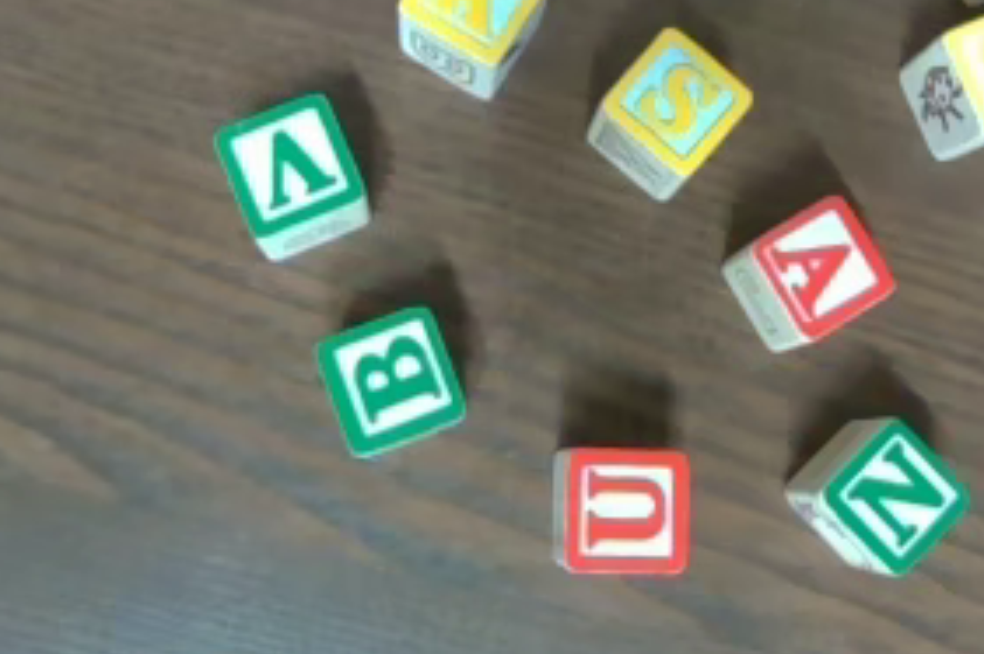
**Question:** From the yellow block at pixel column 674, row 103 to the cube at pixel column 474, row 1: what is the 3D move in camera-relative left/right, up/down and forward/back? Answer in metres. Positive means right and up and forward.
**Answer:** -0.051, 0.026, -0.001

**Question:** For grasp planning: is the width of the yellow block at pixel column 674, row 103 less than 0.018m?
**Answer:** no

